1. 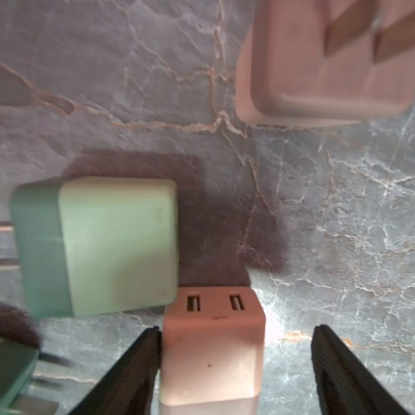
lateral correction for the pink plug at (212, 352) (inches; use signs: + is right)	-0.4
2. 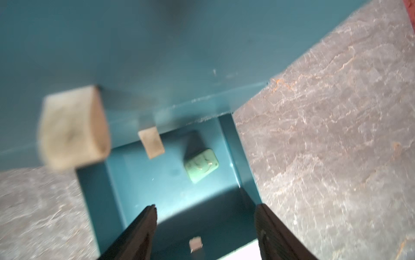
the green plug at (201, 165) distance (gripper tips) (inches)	3.3
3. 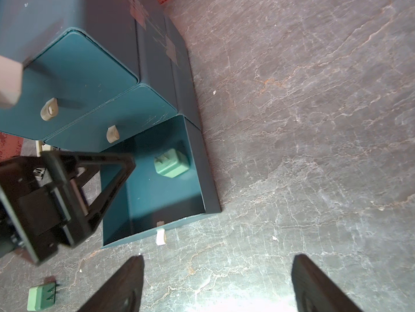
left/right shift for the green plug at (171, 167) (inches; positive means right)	-2.8
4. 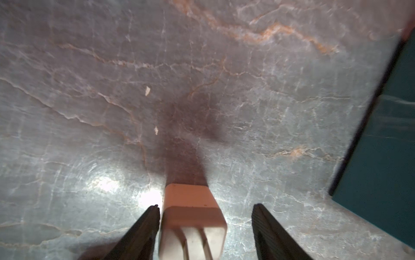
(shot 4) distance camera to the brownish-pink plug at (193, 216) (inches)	3.5
